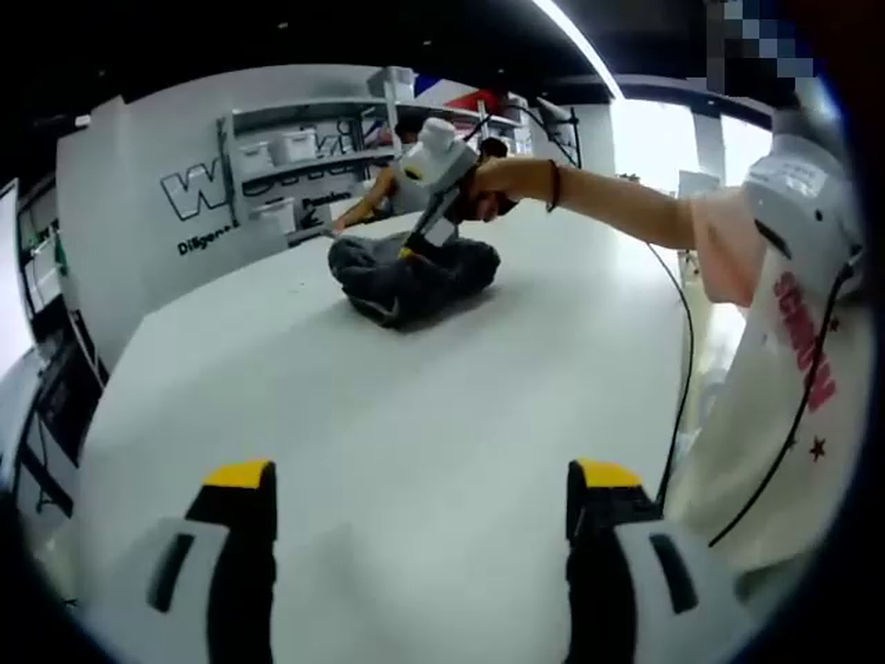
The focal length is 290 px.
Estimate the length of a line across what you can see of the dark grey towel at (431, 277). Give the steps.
Actual size: about 19.6 cm
Edges: (342, 284), (494, 273)
Size in pixels = sqrt((494 - 342)^2 + (284 - 273)^2) = 152 px
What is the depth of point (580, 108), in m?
4.402
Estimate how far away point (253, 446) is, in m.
0.185
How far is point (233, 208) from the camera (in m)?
2.094
